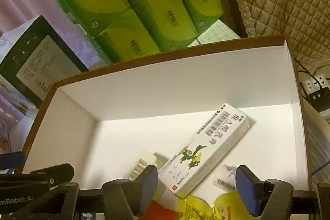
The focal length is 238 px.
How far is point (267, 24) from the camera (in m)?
0.53
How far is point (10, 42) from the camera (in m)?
0.31
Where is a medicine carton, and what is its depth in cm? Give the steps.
Location: (207, 148)
Opposite edges: (168, 189), (241, 111)
Span in pixels = sqrt((241 - 168)^2 + (189 - 111)^2) = 107 px
True span: about 12.6 cm
Distance from the camera = focal length * true span / span in pixels = 238 * 12.6 / 107 = 28.0 cm
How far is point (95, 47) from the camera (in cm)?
34.6
